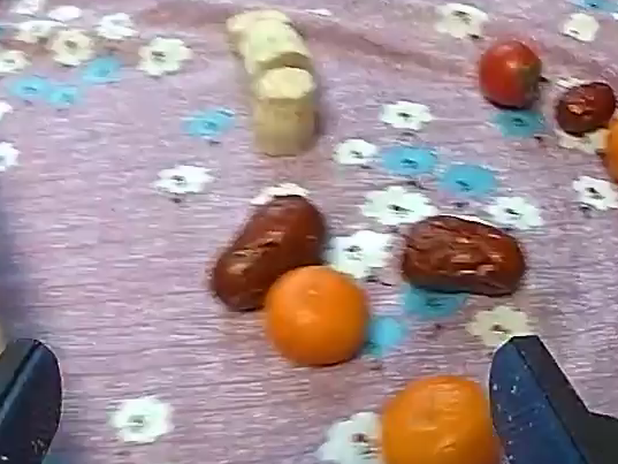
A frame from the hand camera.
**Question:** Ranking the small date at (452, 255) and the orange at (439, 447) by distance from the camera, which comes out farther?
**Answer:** small date

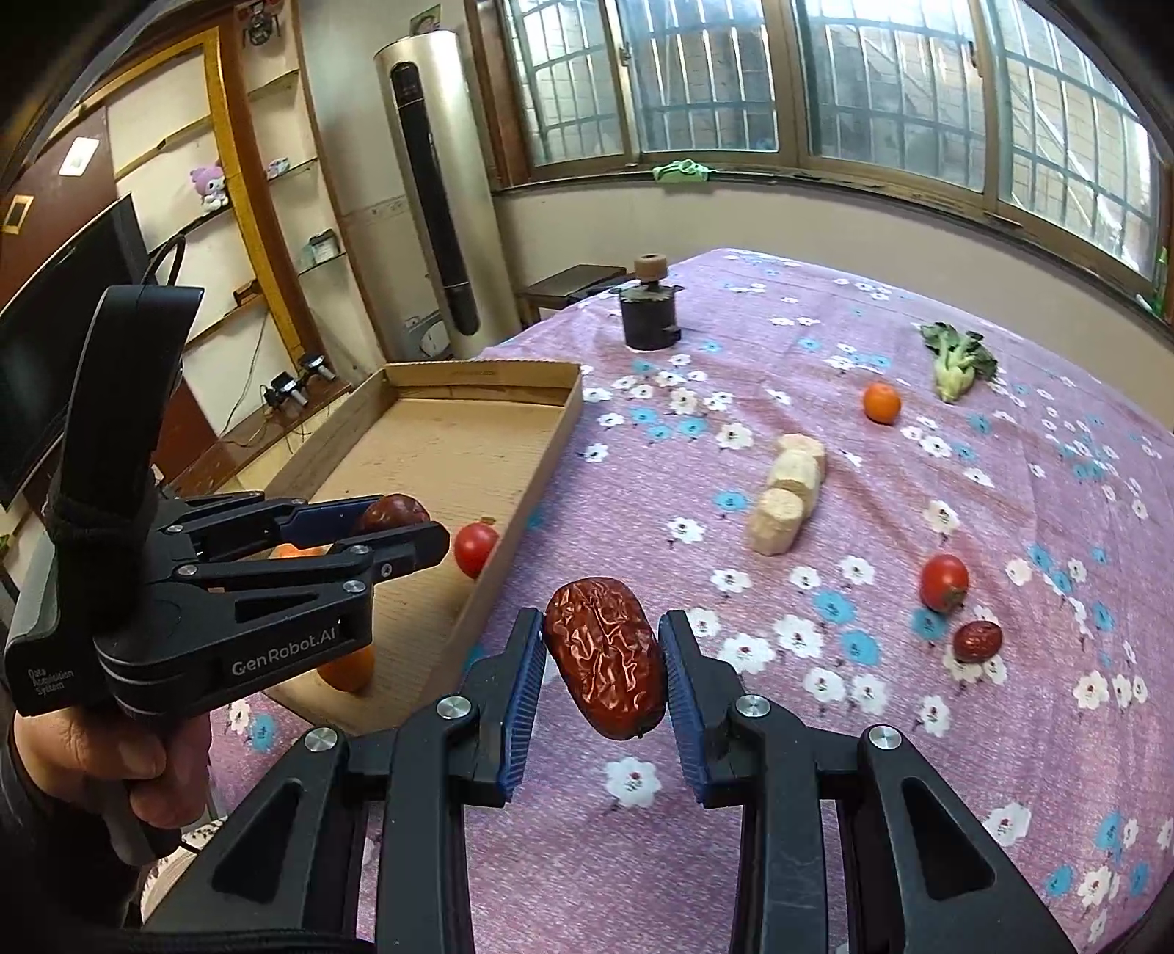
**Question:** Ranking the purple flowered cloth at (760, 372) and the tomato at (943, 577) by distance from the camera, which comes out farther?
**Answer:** purple flowered cloth

